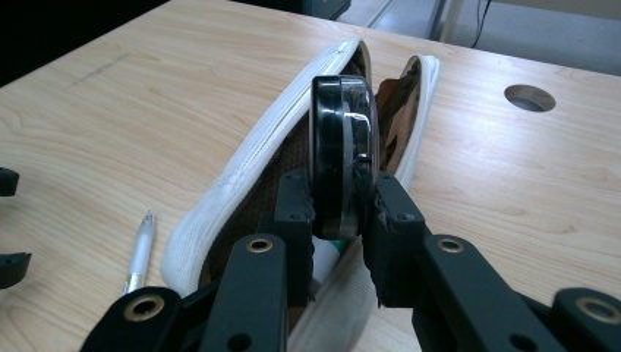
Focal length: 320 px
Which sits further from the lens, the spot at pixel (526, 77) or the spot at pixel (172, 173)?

spot at pixel (526, 77)

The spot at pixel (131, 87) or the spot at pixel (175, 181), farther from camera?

spot at pixel (131, 87)

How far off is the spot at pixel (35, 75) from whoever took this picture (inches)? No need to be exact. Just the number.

15

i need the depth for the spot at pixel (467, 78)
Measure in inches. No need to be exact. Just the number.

14

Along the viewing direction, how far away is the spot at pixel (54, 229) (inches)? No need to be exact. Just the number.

10

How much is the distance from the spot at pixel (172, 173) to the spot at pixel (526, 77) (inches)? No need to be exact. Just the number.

16

